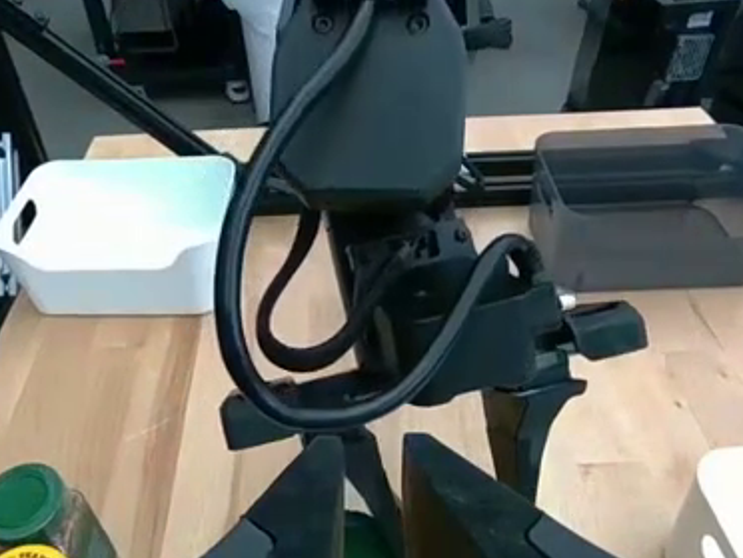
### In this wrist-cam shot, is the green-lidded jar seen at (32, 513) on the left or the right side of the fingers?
Left.

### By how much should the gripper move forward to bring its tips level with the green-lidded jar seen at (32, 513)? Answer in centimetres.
Around 17.9 centimetres.

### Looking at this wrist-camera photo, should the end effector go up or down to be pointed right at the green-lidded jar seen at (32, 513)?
Down.

